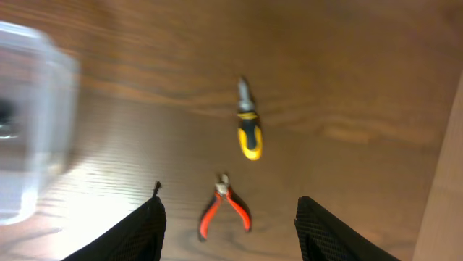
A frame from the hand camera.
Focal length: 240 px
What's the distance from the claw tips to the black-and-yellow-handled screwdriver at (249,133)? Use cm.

That's about 24.8 cm.

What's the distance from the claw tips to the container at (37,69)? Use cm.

That's about 33.2 cm.

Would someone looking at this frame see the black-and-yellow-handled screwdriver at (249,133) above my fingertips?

Yes.

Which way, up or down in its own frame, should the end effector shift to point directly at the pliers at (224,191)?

To aim directly at the pliers at (224,191), the end effector must shift, in its own frame, down.

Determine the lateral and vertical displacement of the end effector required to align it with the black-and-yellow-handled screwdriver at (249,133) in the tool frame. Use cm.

It's 2.8 cm to the right and 7.4 cm down in the gripper's frame.

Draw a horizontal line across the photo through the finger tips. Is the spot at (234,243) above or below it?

In the photo, the spot at (234,243) is below the finger tips.

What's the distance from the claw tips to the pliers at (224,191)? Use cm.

That's about 27.9 cm.

